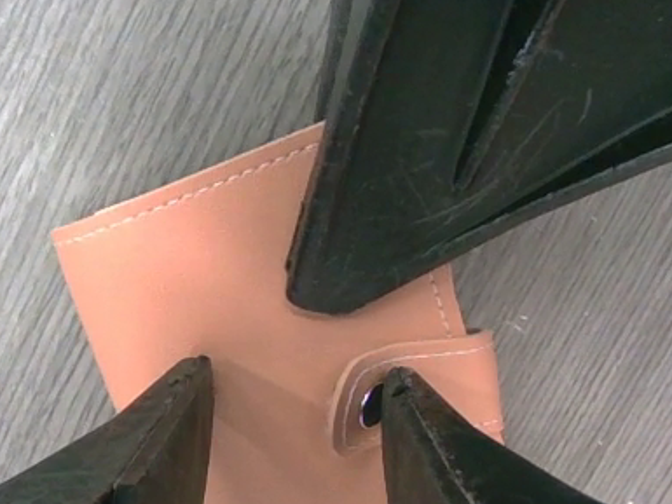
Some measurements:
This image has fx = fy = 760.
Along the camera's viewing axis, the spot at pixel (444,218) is 13 centimeters out.
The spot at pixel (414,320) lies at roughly 15 centimeters from the camera.
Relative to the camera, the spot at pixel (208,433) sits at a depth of 14 centimeters.
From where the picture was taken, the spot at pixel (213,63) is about 16 centimeters away.
